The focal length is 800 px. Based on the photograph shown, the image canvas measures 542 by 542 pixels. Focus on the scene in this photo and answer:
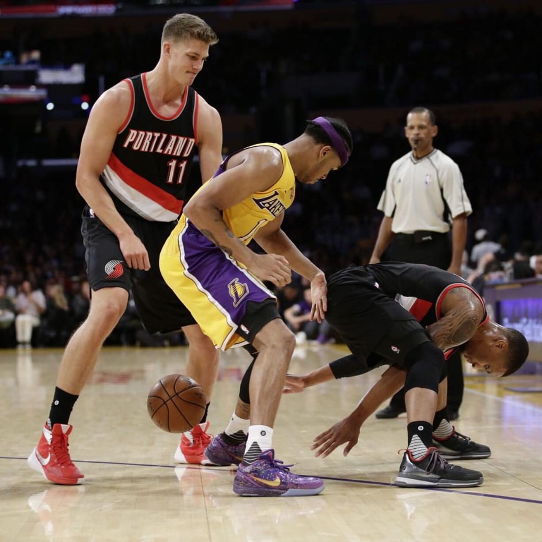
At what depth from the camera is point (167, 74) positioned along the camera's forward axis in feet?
13.5

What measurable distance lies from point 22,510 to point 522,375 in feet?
23.7

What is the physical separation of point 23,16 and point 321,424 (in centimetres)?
2363

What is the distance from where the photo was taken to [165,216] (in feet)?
13.9

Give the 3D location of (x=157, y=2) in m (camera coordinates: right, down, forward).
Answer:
(-3.71, -8.77, 26.33)

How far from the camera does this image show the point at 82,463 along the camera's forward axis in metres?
4.20

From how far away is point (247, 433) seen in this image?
13.1 ft

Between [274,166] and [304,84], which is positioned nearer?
[274,166]

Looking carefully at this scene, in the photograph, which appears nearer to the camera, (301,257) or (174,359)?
(301,257)

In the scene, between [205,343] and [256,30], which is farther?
[256,30]

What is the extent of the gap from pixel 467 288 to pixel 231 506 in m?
1.60

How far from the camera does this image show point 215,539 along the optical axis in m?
2.72

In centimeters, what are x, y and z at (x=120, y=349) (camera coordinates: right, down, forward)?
(-290, 151, 1553)

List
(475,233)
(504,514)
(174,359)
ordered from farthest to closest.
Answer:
(475,233)
(174,359)
(504,514)

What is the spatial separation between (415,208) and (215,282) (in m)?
2.68

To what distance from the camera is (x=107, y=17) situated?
26.7 metres

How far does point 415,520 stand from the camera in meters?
2.94

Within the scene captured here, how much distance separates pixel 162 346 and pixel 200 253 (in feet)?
40.9

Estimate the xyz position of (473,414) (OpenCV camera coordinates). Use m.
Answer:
(1.50, 1.06, 5.95)

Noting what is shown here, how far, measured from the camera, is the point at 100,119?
13.1ft

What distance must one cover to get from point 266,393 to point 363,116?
2044 centimetres

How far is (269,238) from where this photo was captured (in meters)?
4.13

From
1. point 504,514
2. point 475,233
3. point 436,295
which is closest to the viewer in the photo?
point 504,514
